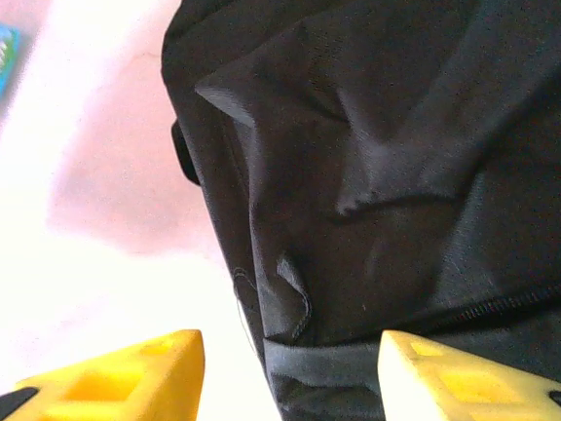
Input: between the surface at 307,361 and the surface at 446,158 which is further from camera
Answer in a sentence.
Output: Of the two, the surface at 307,361 and the surface at 446,158, the farther is the surface at 307,361.
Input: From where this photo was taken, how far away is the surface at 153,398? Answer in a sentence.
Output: The z-distance from the camera to the surface at 153,398 is 6.3 centimetres.
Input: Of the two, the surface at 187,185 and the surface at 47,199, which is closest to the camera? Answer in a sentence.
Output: The surface at 187,185 and the surface at 47,199 differ in depth, and the closer of them is the surface at 187,185.
